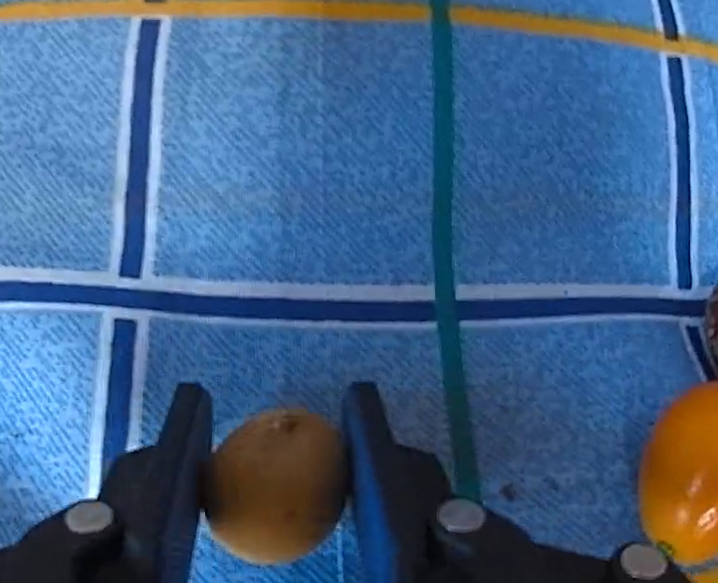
> Tell me how far it is between point (688, 149) and point (188, 483). [centimeters]
16.5 centimeters
> Tell me how far into the scene point (688, 149) sits, measured from the camera. [centimeters]
16.5 centimeters
> What distance separates point (701, 270) from point (384, 498) in centimeters?
13.7 centimeters
> Out of point (384, 498) and point (651, 214), which is closer in?
point (384, 498)
> the depth at point (266, 490) in centimeters?
9.8 centimeters
> Which one's nearer, point (188, 483) or point (701, 270)?
point (188, 483)
> What's the range from the camera to point (224, 449) in centimeters?
10.3 centimeters
